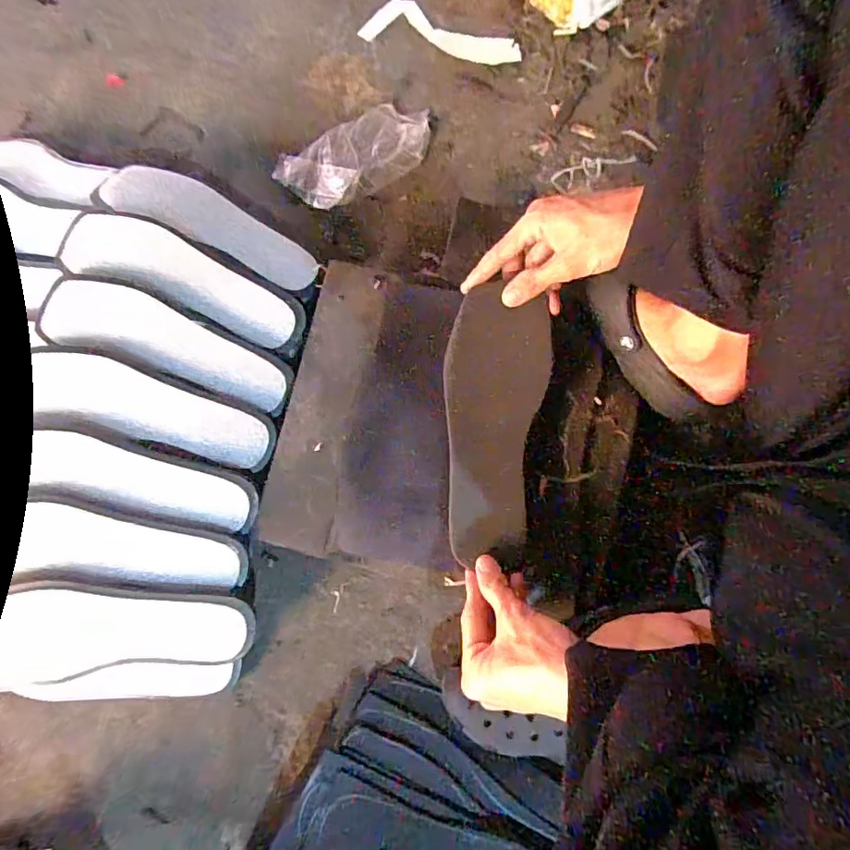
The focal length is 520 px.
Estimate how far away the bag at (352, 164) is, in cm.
63.2
